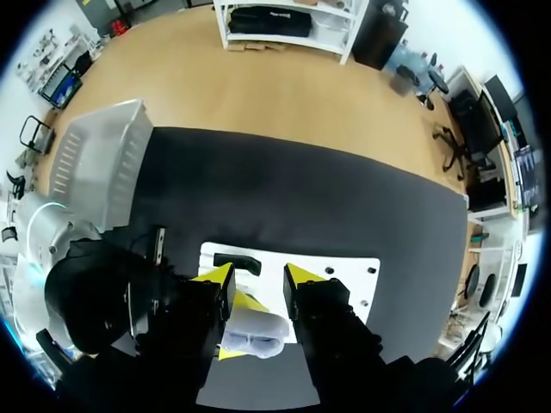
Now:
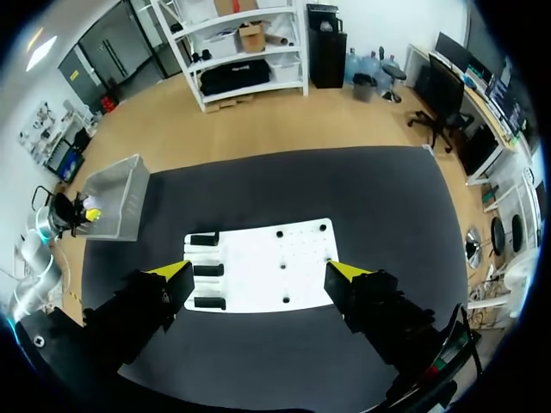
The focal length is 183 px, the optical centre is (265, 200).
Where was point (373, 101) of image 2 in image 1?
[407, 98]
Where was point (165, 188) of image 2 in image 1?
[172, 153]
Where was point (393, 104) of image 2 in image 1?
[425, 109]
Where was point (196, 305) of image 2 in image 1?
hidden
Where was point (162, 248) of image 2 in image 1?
[168, 251]
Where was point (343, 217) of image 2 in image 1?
[389, 259]
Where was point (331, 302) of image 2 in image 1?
hidden
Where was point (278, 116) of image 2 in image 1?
[308, 76]
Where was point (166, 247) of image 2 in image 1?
[174, 252]
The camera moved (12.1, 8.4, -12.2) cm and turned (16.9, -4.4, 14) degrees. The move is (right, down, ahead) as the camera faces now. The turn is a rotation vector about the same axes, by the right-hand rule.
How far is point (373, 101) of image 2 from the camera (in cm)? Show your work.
Same point in image 1: (407, 98)
Lens distortion: too large to triangulate
Depth ≈ 153.6 cm
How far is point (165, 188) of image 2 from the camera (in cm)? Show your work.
Same point in image 1: (172, 153)
Lens distortion: too large to triangulate
Depth ≈ 43.7 cm
